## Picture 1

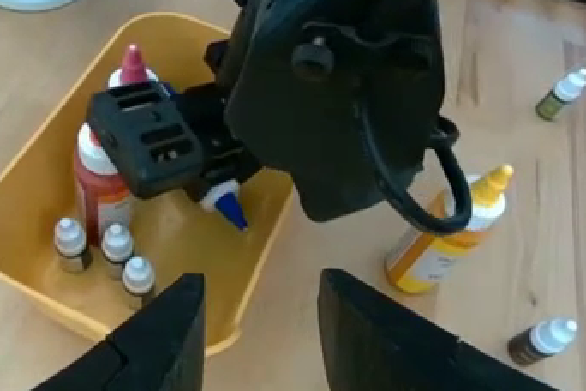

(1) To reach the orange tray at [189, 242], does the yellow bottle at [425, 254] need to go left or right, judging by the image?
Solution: Left.
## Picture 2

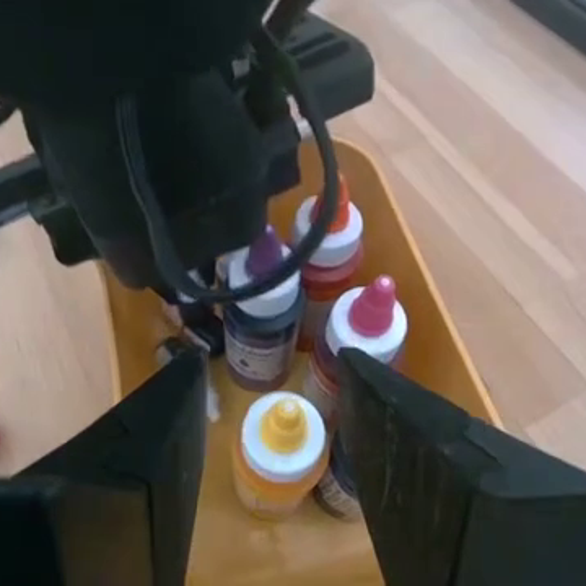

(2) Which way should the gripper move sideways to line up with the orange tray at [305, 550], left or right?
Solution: Right.
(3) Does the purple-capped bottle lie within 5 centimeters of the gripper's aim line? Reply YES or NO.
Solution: YES.
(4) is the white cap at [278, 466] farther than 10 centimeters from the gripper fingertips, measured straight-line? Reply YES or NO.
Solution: NO.
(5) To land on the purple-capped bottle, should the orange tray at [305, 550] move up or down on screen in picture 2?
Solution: Up.
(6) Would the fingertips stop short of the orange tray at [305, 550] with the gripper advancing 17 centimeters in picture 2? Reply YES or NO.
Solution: NO.
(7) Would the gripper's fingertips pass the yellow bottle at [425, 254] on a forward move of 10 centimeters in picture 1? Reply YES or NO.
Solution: NO.
